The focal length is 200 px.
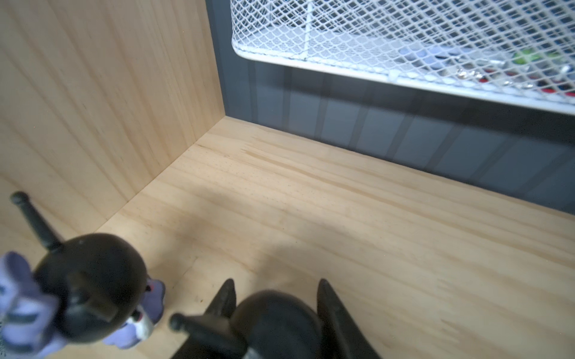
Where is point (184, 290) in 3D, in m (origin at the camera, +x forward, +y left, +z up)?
(0.109, 0.050, -0.059)

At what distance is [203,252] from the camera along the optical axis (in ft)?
0.41

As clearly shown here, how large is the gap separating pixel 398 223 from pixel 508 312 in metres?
0.06

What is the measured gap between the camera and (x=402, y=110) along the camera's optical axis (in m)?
0.26

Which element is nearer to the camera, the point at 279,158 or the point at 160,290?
the point at 160,290

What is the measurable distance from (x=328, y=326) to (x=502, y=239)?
5.54 inches

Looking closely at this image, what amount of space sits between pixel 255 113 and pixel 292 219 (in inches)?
9.76

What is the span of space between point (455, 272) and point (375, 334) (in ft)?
0.20

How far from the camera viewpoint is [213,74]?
191 mm

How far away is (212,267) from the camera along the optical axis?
0.12 m

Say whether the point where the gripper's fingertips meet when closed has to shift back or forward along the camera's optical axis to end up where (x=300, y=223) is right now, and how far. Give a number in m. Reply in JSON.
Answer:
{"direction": "forward", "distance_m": 0.043}

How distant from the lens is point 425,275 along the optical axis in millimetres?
116

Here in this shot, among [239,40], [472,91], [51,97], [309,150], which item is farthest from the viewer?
[309,150]

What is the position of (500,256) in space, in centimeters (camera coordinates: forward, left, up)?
(12.4, -13.7, -4.7)

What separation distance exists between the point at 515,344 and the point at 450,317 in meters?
0.03

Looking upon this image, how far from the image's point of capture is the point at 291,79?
0.942 ft

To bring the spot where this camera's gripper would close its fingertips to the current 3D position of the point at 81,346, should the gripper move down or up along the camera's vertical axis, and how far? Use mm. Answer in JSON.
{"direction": "down", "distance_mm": 25}

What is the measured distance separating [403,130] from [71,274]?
1.085ft

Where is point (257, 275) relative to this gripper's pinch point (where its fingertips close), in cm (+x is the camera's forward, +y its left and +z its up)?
(2.1, 1.0, -0.4)

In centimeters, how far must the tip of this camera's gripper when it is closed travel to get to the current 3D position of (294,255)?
3.1

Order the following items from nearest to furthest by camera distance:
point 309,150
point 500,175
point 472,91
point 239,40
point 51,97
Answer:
point 51,97, point 472,91, point 239,40, point 309,150, point 500,175

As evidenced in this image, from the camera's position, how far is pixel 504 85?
114 mm

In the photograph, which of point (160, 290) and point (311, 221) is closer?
point (160, 290)

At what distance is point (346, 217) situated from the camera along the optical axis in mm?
141

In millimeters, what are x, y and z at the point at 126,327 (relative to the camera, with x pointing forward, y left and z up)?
(86, 64, -61)

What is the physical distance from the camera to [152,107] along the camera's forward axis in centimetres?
14.5

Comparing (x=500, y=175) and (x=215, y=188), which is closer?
(x=215, y=188)
